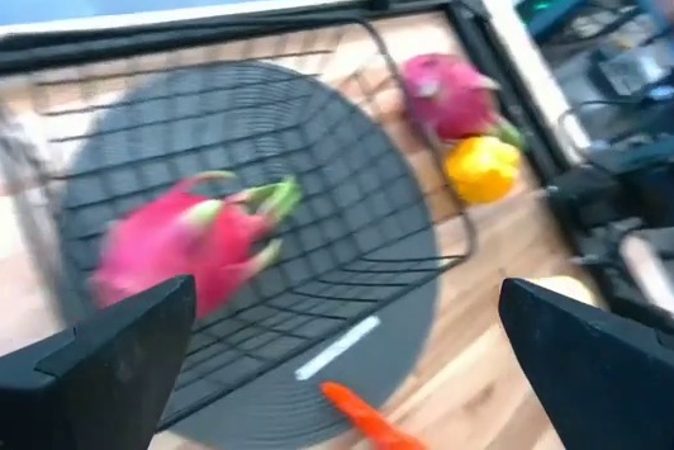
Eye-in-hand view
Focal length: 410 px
Q1. Seen from the wrist camera, is moving the yellow fruit at (484, 160) toward the dragon fruit at (191, 233) a move to the right or to the left?
A: right
B: left
A1. B: left

Q2. If the robot picked up the basket at (259, 105) and carried it over to the dragon fruit at (191, 233), would it move up or down in the image?
A: up
B: down
A2. B: down

Q3. Which direction on screen, down or up, brings the yellow fruit at (484, 160) to the dragon fruit at (191, 233)?
A: down
B: up
A3. A: down

Q4. does moving the dragon fruit at (191, 233) to the basket at (259, 105) mean bringing it closer to the camera or farther from the camera?
A: closer
B: farther
A4. B: farther

